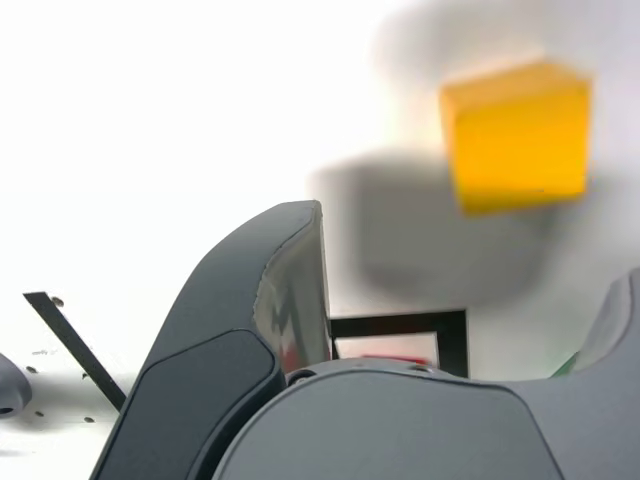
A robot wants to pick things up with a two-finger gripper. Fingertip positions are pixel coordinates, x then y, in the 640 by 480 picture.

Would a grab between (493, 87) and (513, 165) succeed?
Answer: No

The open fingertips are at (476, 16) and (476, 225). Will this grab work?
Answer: Yes

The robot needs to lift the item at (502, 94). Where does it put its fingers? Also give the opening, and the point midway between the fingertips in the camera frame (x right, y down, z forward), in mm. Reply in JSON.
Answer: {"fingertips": [[405, 179], [613, 79]], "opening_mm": 78, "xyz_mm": [70, -41, 150]}

